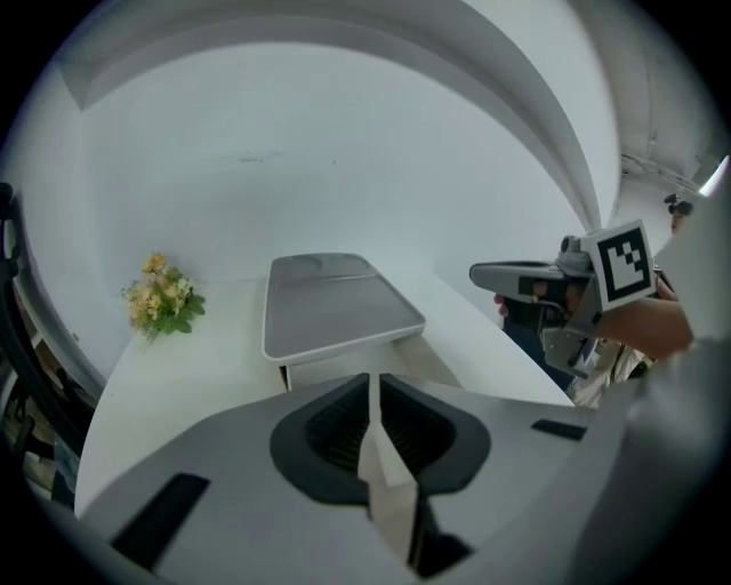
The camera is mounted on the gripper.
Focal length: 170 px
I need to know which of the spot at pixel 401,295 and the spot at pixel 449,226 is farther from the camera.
spot at pixel 449,226
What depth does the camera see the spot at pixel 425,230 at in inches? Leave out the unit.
19.3
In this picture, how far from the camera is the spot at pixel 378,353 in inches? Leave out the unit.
10.2
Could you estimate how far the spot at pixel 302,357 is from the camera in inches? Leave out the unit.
6.2
